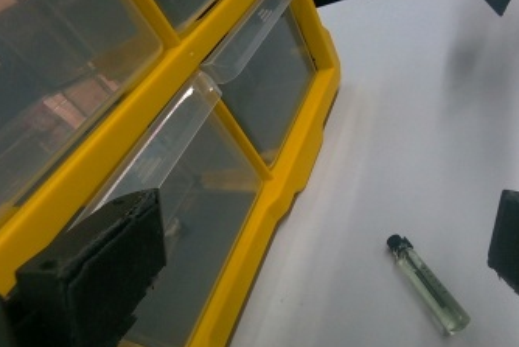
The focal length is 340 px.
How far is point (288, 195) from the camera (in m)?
0.216
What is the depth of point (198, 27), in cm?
16.3
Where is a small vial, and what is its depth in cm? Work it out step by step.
Pixel: (452, 318)
Opposite edges: (393, 235), (461, 330)
Size in pixels = √((461 - 393)² + (330 - 235)²) = 117 px
True size ≈ 5.1 cm
Depth = focal length × true size / size in pixels = 340 × 5.1 / 117 = 14.8 cm
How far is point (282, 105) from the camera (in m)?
0.236
